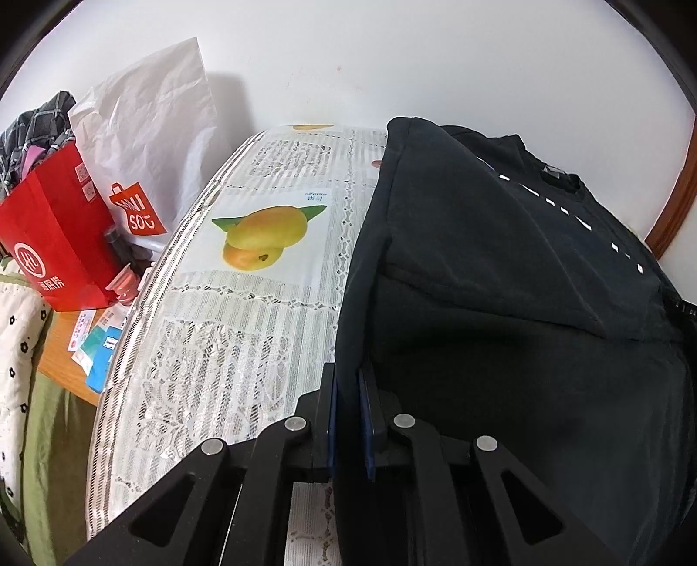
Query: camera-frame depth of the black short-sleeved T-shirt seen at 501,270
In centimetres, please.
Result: 13.8 cm.
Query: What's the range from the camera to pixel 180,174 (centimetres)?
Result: 27.6 cm.
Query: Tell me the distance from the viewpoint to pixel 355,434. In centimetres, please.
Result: 9.3 cm.
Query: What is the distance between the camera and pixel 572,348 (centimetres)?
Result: 12.2 cm.
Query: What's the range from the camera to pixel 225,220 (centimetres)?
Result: 18.2 cm.
